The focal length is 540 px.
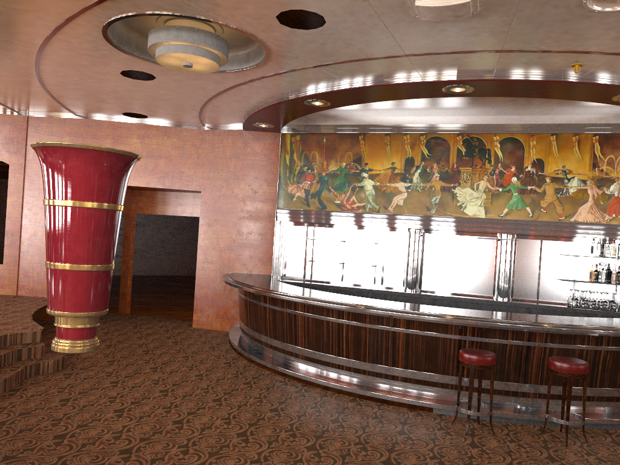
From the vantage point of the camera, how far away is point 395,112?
8.53 meters

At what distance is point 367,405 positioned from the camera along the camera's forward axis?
18.7 ft

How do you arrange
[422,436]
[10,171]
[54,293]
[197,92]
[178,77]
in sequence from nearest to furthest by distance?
[54,293] < [422,436] < [178,77] < [197,92] < [10,171]

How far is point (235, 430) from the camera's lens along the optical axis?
476cm

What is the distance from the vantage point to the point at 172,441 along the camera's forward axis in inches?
174

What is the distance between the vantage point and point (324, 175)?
30.2ft

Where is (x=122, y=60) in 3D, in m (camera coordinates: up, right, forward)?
(2.03, -2.12, 6.05)

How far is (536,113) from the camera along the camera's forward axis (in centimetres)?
800

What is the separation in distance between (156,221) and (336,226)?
40.9 ft

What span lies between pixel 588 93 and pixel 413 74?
6.45 ft

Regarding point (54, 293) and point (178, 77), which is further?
point (178, 77)

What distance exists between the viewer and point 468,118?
8.43 metres

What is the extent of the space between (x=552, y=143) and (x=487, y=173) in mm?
1024

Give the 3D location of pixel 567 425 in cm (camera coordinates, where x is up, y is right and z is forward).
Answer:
(-170, 236, 491)

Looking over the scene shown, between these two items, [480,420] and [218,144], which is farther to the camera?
[218,144]

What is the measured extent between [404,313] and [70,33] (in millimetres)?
4375

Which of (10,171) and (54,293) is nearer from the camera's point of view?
(54,293)

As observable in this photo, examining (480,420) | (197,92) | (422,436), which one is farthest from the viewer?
(197,92)

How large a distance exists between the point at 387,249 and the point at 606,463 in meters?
4.99

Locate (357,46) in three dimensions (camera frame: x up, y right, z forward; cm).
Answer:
(185, 46, 514)

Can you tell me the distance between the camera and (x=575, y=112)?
25.6 ft

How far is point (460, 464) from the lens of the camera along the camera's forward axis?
4341 mm

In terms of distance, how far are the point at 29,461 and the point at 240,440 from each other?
5.21ft
